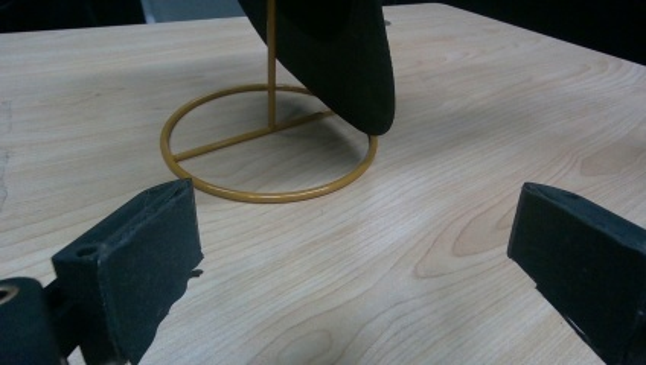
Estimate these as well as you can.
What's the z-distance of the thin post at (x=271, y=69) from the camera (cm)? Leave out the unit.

22.5

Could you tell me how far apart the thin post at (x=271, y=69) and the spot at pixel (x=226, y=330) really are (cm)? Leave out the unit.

16.5

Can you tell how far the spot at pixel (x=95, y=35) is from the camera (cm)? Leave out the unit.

40.1

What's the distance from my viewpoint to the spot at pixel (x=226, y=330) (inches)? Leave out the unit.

5.4

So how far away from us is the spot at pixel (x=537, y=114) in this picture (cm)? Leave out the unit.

31.8

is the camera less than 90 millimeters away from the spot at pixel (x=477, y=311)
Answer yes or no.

No.

